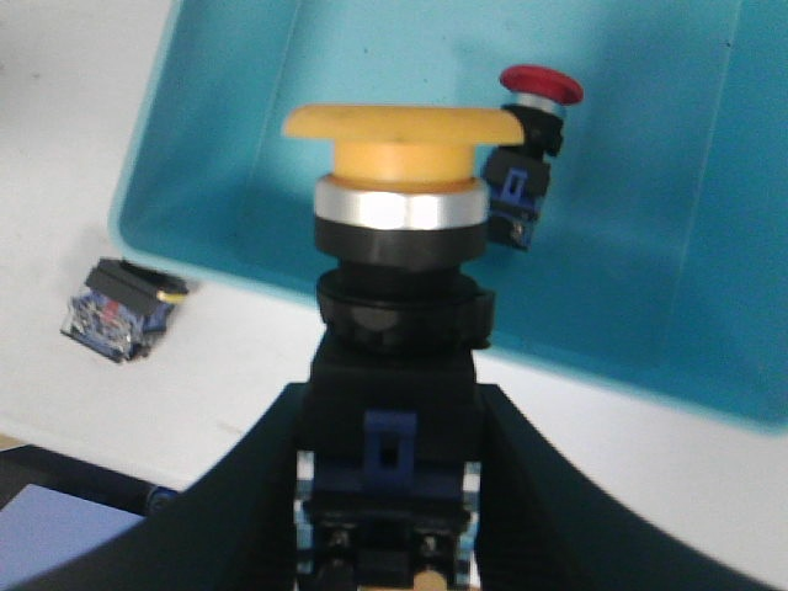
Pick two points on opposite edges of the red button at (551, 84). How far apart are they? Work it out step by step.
Actual span ≈ 3.6 cm
Edge pixels: (504, 72), (582, 93)
Apparent span = √((582 - 504)² + (93 - 72)²) = 81 px
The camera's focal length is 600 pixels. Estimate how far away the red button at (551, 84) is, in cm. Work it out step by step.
Distance = focal length · actual span / apparent span = 600 · 3.6 / 81 = 26.7 cm
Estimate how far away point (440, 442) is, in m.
0.097
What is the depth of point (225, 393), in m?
0.309
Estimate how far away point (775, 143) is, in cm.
25.1
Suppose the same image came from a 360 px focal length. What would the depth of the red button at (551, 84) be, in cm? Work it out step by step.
Distance = focal length · actual span / apparent span = 360 · 3.6 / 81 = 16.0 cm
